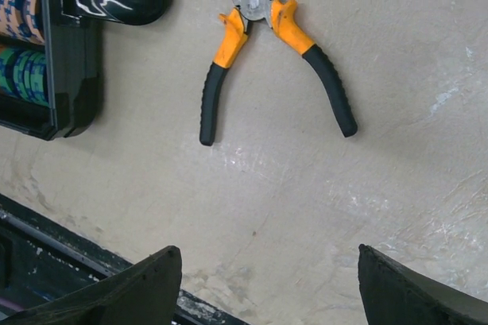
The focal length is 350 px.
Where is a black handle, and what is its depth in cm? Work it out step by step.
Location: (314, 56)
Opposite edges: (311, 47), (355, 133)
Size in pixels = sqrt((355 - 311)^2 + (133 - 47)^2) = 97 px
Real size: about 5.9 cm
Depth = focal length * real size / size in pixels = 350 * 5.9 / 97 = 21.3 cm
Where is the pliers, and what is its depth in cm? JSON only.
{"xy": [290, 32], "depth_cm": 20.9}
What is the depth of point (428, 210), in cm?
23.2
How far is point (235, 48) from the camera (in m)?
0.226
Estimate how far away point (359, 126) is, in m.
0.229
